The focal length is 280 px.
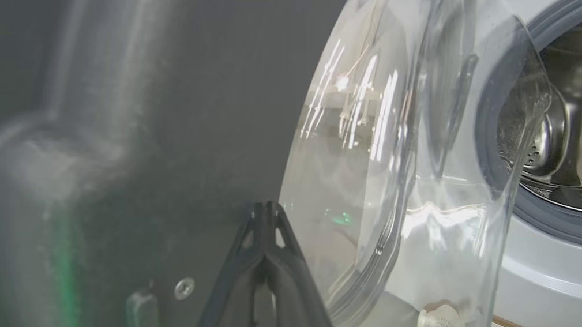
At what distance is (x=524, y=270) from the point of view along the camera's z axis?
1.424 ft

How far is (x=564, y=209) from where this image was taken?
0.389 meters

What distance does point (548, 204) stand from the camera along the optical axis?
0.398 m

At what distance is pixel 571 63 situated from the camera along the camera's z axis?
34.0cm

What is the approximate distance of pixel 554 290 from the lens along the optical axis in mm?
419
